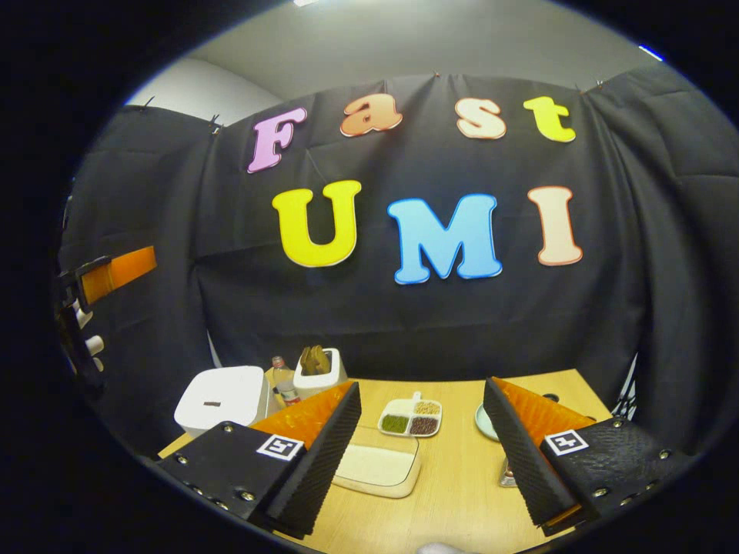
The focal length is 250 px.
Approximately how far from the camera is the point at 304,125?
786 millimetres

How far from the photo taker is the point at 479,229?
698 millimetres

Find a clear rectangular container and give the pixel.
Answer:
(380, 465)

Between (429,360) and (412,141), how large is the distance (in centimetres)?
84.5

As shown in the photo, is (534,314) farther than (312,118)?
No

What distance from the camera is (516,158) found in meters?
0.639

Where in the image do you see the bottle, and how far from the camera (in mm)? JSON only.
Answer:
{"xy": [283, 385], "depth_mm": 563}

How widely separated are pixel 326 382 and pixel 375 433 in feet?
0.622

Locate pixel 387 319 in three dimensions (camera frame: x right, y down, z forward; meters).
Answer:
(0.056, 0.157, 0.794)

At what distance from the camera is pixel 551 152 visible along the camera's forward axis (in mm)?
598

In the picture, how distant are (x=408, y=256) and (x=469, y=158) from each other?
430mm

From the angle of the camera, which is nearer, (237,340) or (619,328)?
(619,328)

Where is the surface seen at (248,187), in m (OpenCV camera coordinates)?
(-0.502, -0.397, 0.847)

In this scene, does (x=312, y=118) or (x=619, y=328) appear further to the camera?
(x=312, y=118)

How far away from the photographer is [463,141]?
26.59 inches

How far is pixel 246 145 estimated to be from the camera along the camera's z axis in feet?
2.746

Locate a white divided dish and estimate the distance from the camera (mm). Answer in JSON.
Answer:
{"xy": [411, 417], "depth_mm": 529}

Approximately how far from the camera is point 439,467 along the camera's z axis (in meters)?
0.351

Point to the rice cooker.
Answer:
[223,398]

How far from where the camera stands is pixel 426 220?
731 mm

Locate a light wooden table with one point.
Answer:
(456, 477)

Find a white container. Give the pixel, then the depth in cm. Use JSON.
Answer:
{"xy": [319, 373], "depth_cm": 56.9}

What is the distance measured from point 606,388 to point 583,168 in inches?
39.86
